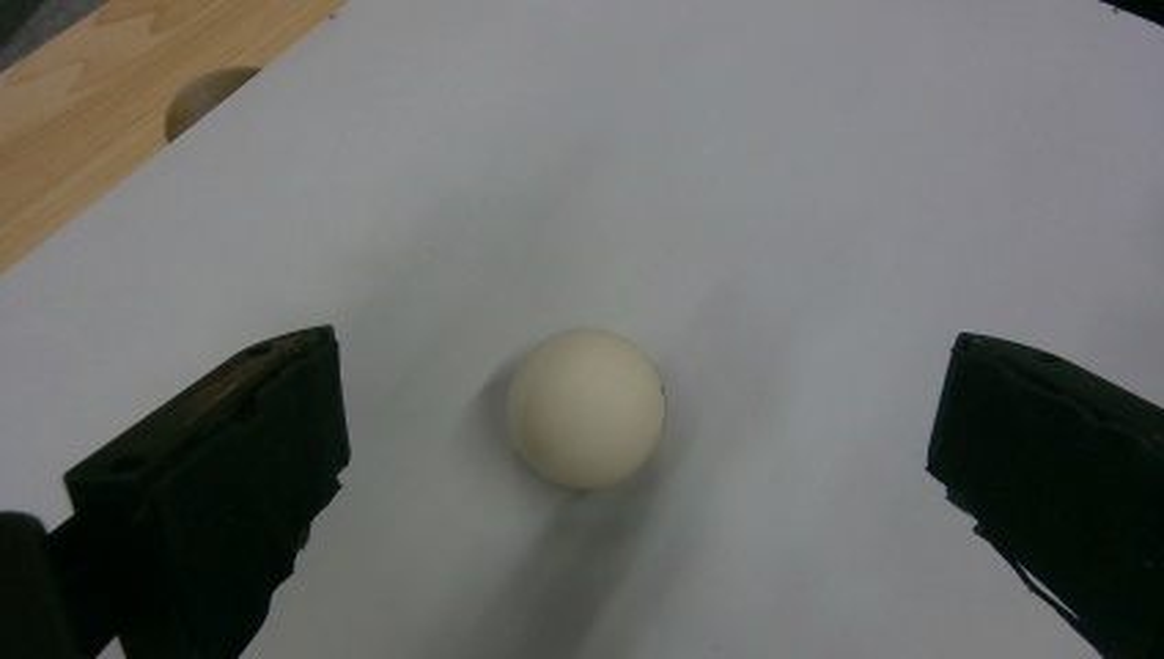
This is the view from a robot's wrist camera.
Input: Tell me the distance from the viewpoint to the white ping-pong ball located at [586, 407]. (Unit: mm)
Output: approx. 136mm
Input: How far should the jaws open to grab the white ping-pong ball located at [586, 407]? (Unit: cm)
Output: approx. 3.9cm
